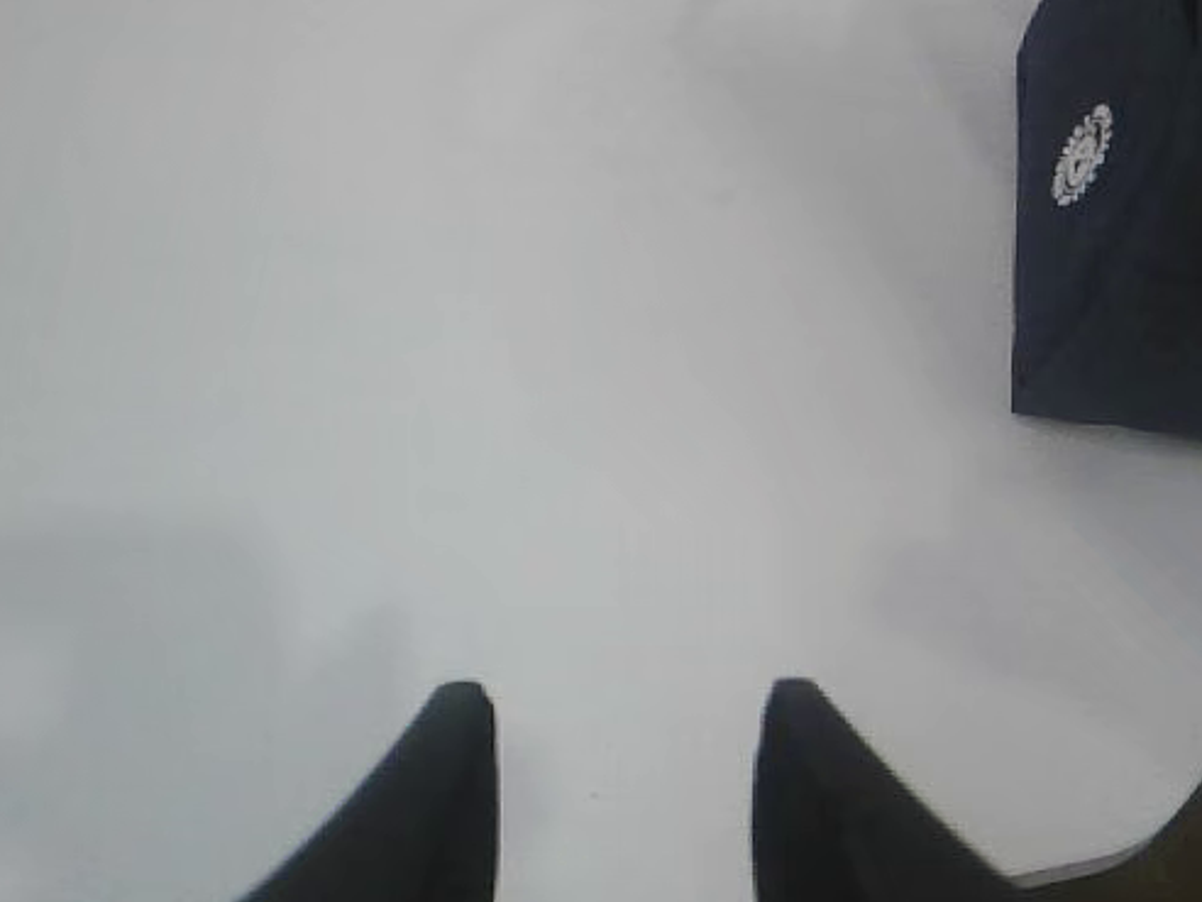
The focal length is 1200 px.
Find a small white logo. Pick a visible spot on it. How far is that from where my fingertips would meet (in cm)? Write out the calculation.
Where the fingertips would meet: at (628, 804), depth ≈ 12.0 cm
Small white logo: at (1085, 147), depth ≈ 38.9 cm
Ahead = object depth - fingertip depth = 38.9 - 12.0 = 26.9 cm
Right of the fingertips ≈ 15.3 cm
Down from the fingertips ≈ -13.2 cm
Straight-line distance = sqrt(ahead^2 + right^2 + down^2) = sqrt(26.9^2 + 15.3^2 + (-13.2)^2) = 33.6 cm
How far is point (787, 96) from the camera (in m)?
0.551
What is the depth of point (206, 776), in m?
0.365
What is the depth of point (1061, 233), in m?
0.401
